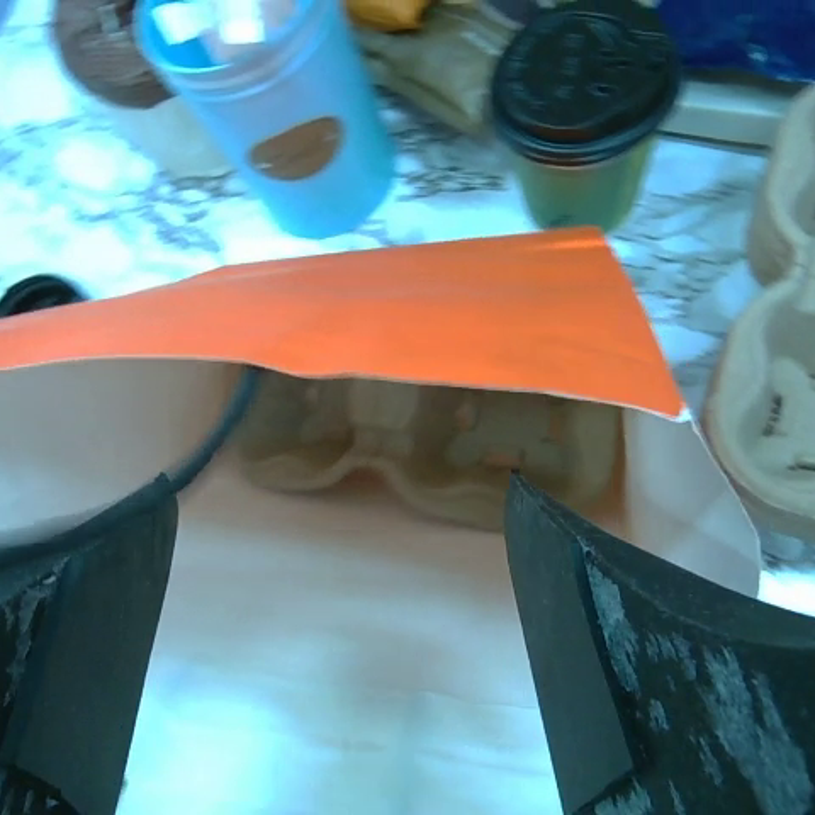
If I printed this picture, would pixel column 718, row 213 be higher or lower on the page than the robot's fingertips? higher
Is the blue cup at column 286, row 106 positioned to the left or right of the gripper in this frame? left
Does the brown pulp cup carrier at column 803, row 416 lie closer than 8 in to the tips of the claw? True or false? false
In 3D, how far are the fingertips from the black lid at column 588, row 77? approx. 261 mm
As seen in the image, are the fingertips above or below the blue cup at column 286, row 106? below
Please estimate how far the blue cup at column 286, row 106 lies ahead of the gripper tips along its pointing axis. approx. 270 mm
